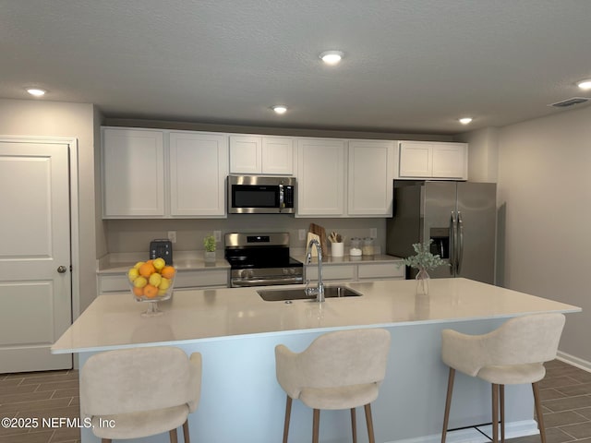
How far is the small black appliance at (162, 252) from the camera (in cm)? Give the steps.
Endpoints: (166, 238), (167, 265)
Real size ≈ 26.8 cm
Apparent size = √((167 − 166)² + (265 − 238)²) = 27 px
Focal length ≈ 430 px
Distance = focal length × real size / apparent size = 430 × 26.8 / 27 = 426.8 cm
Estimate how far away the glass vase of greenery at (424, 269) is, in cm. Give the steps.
Endpoints: (403, 259), (428, 293)
Real size ≈ 27.3 cm
Apparent size = √((428 − 403)² + (293 − 259)²) = 42 px
Distance = focal length × real size / apparent size = 430 × 27.3 / 42 = 279.5 cm
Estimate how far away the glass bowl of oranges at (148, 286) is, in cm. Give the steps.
Endpoints: (151, 259), (151, 314)
Real size ≈ 28.3 cm
Apparent size = 314 − 259 = 55 px
Distance = focal length × real size / apparent size = 430 × 28.3 / 55 = 221.3 cm
